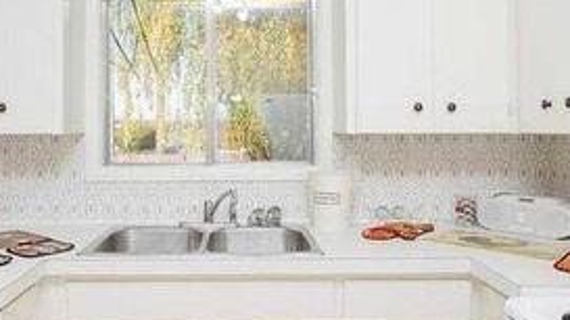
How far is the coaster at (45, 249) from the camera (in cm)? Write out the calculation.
Endpoints: (7, 251), (74, 245)
Actual size ≈ 23.4 cm
Size in the image = sqrt((74 - 7)^2 + (251 - 245)^2) = 67 px
Focal length ≈ 550 px
Distance from the camera = focal length * actual size / size in the image = 550 * 23.4 / 67 = 192.1 cm
